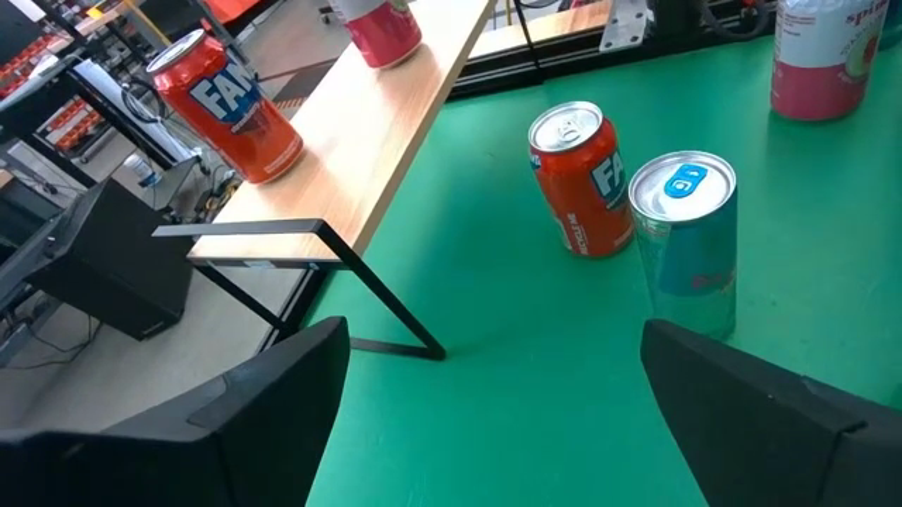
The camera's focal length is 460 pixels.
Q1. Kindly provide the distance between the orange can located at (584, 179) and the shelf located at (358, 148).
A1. roughly 0.188 m

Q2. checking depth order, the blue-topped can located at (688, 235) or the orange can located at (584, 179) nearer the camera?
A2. the blue-topped can

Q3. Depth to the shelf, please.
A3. roughly 0.389 m

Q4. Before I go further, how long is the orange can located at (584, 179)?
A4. roughly 0.129 m

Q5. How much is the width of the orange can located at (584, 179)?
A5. roughly 0.061 m

